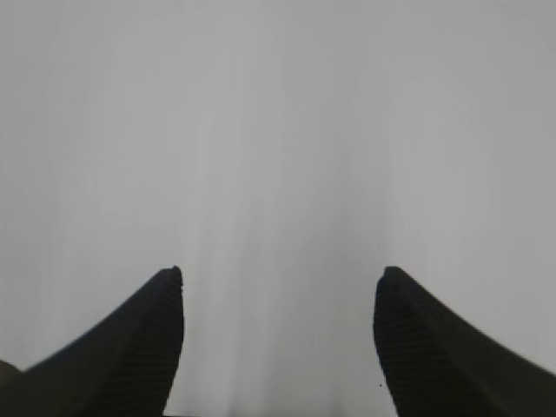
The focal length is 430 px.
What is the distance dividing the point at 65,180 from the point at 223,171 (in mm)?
119

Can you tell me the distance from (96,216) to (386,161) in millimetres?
217

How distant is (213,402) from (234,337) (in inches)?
1.63

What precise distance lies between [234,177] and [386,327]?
0.224 m

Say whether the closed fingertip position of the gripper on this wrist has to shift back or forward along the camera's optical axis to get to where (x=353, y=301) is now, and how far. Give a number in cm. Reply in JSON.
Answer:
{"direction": "forward", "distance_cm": 17.0}

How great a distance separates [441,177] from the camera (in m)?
0.313

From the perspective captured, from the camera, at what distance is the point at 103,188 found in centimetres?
32.0

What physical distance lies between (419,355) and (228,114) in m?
0.271

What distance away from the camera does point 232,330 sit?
28.9 cm

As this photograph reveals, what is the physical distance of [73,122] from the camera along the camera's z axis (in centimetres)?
33.5

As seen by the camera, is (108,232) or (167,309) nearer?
(167,309)

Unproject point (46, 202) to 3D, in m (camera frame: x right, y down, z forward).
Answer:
(-0.173, 0.008, 0.318)

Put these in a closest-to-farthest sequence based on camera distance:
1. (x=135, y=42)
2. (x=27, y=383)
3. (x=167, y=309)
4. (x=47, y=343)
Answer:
(x=27, y=383), (x=167, y=309), (x=47, y=343), (x=135, y=42)

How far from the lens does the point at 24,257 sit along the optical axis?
308 millimetres

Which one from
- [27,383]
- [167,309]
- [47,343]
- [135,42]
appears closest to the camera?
[27,383]

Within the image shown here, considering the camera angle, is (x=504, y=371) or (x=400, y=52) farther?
(x=400, y=52)

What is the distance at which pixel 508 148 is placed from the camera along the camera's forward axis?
0.317 metres

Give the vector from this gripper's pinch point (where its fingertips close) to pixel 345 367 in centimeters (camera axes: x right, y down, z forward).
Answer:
(4.4, 8.9, 16.0)

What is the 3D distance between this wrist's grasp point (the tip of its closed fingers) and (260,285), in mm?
180

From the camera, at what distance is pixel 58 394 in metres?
0.063

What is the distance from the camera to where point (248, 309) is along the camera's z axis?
0.959ft

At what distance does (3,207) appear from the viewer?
31.8 centimetres

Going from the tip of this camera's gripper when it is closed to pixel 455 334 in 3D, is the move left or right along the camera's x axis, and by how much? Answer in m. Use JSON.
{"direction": "right", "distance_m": 0.035}

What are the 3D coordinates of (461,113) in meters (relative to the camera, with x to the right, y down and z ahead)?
(0.138, -0.060, 0.326)

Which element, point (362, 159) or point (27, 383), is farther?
point (362, 159)

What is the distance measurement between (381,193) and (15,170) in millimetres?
276

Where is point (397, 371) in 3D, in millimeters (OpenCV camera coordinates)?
(28, 43, 102)
